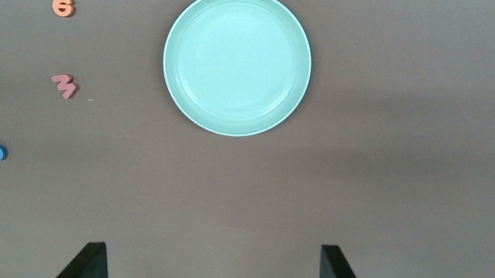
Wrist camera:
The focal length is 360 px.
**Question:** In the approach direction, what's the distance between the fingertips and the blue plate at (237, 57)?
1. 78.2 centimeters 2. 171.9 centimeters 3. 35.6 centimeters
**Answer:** 3

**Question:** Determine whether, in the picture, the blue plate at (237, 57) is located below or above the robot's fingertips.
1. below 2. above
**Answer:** 2

